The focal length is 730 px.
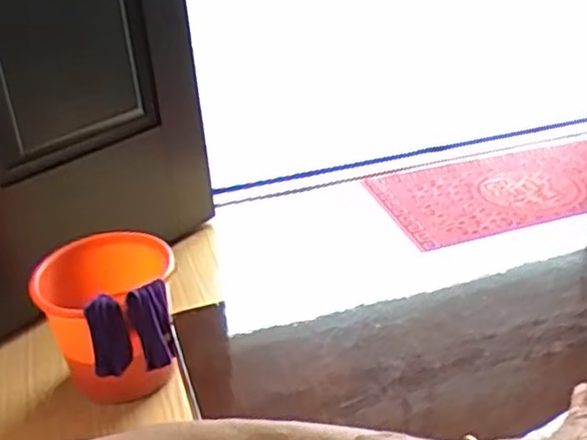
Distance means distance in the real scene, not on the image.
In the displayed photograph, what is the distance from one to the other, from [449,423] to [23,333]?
1625 millimetres

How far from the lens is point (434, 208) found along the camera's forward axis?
236.9 cm

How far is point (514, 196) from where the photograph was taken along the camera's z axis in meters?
2.373

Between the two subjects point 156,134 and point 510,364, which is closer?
point 510,364

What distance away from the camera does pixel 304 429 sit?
0.396m

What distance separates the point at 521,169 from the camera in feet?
8.031

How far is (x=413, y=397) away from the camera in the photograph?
55.7 cm

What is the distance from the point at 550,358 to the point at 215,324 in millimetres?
297

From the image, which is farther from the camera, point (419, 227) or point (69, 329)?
point (419, 227)

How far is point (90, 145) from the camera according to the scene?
1.953 m

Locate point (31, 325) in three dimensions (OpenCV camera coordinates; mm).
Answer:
(-678, 274, 1923)

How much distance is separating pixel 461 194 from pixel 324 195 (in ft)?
1.691

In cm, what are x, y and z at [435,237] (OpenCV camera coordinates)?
(46.6, 5.9, 236.7)

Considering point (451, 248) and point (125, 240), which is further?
point (451, 248)

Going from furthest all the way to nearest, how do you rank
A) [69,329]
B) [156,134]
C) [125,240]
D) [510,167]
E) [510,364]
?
[510,167] > [156,134] > [125,240] > [69,329] > [510,364]

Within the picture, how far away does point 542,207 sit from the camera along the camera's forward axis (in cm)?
239.8

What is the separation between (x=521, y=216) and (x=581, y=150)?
433 mm

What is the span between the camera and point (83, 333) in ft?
5.082

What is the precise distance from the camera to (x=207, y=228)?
2291 mm

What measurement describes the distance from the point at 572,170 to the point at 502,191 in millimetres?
286

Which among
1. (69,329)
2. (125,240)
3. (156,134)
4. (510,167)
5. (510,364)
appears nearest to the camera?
(510,364)

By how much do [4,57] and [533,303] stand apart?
1753 mm

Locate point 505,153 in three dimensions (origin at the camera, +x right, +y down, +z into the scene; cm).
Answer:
(81.2, -25.6, 274.6)
